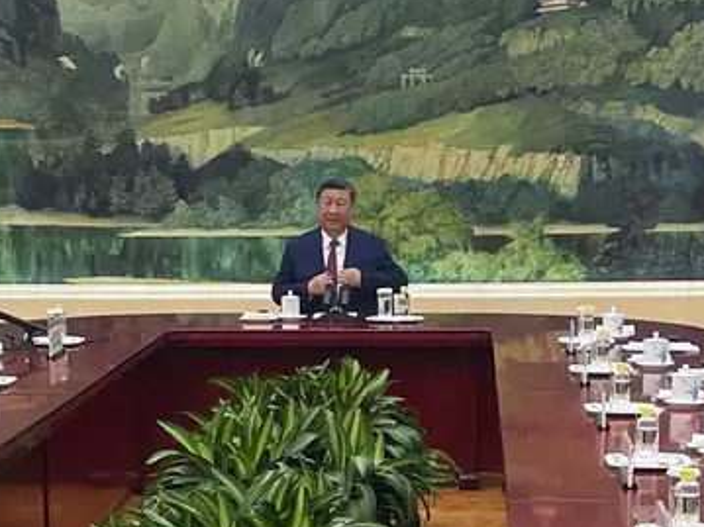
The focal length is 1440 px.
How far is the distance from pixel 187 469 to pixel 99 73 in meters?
4.89

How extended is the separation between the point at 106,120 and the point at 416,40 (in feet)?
6.08

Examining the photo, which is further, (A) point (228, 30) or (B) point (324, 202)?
(A) point (228, 30)

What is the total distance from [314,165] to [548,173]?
1.34 m

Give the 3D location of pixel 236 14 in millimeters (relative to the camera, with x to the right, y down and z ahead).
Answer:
(-673, -1446, 8420)

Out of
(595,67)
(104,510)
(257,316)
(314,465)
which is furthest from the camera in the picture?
(595,67)

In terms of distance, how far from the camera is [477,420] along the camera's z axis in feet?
20.5

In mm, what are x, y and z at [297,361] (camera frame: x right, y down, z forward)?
(-237, 423, 6216)

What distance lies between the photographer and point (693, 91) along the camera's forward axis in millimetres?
8192

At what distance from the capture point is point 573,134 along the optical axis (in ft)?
27.1

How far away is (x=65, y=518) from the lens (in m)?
4.94

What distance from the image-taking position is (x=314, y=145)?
8.39 meters

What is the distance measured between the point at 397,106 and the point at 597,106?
113cm

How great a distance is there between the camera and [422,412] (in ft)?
20.6

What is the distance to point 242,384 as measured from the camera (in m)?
5.17

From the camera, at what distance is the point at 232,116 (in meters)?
8.42

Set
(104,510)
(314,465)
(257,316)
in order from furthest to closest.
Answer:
(257,316)
(104,510)
(314,465)

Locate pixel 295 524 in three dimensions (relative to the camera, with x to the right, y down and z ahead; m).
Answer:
(-0.13, 0.58, 3.16)

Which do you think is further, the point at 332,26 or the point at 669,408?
the point at 332,26

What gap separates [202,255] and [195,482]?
4.75 m

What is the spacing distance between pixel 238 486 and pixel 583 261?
5208mm

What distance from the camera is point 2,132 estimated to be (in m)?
8.41

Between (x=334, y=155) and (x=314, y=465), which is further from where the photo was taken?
(x=334, y=155)
